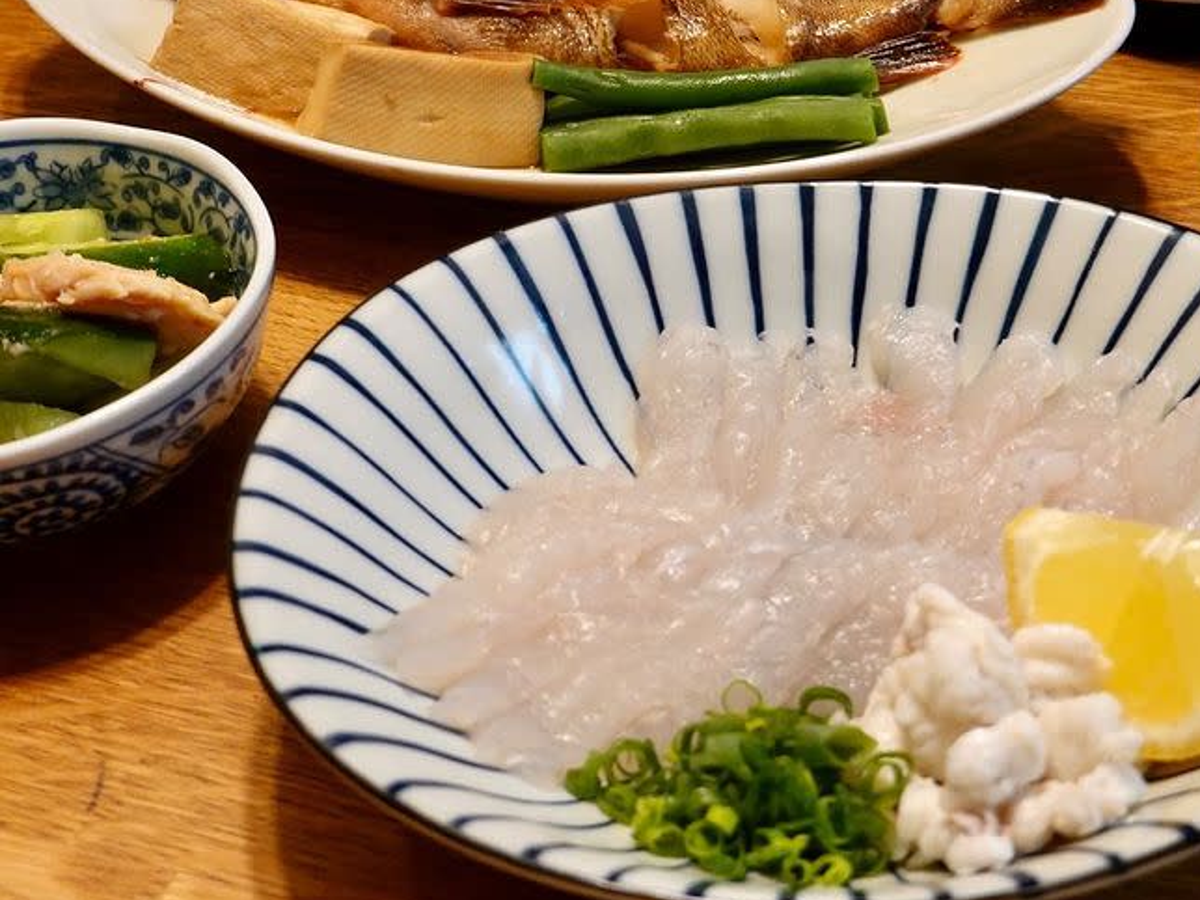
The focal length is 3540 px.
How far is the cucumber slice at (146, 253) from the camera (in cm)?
75.7
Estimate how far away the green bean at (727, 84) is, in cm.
84.5
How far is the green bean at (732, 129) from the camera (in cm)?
83.3
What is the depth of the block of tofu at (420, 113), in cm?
82.7
